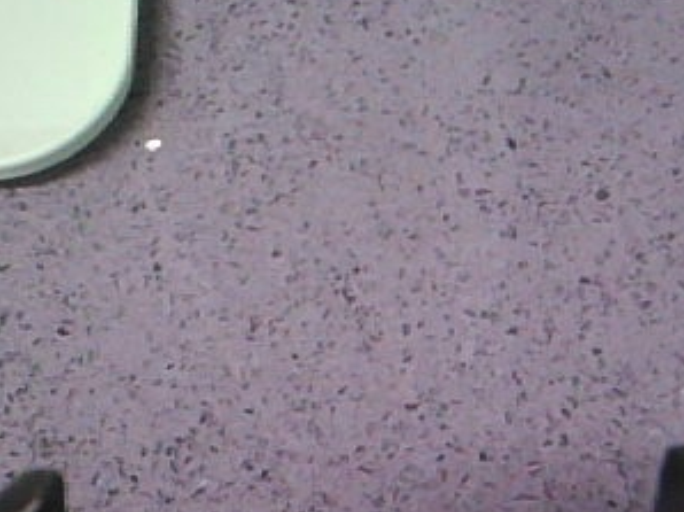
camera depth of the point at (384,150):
29.5 centimeters.
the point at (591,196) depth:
28.3 centimeters.
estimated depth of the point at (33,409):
27.1 centimeters.
